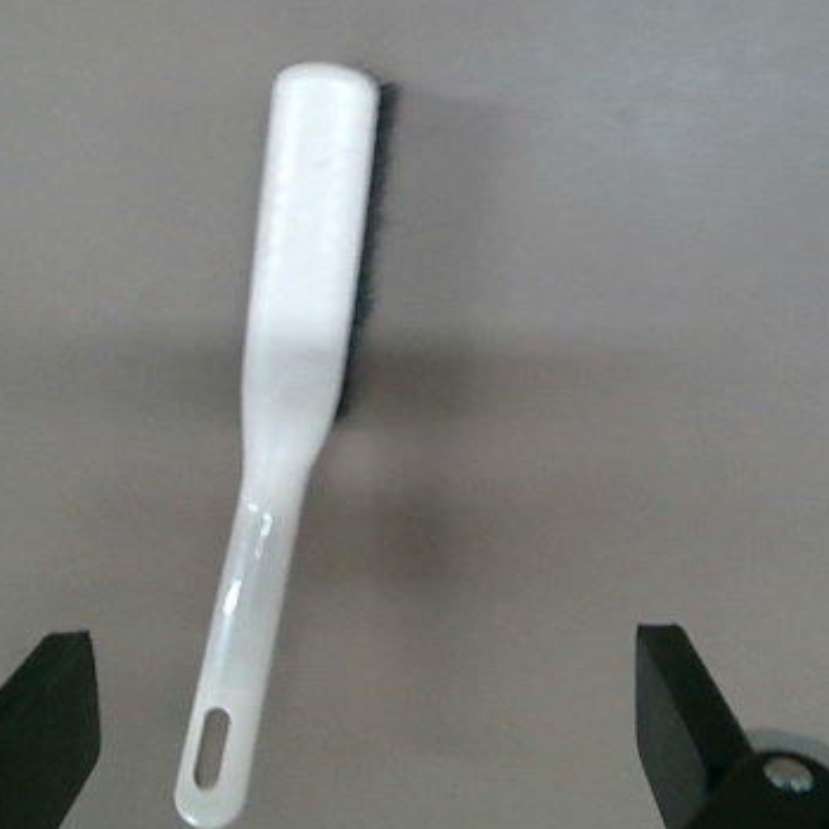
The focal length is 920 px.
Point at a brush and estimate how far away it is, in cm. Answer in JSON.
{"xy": [330, 112], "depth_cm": 33.9}
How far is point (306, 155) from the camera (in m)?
0.342
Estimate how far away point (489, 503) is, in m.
0.388
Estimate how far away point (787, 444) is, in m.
0.367
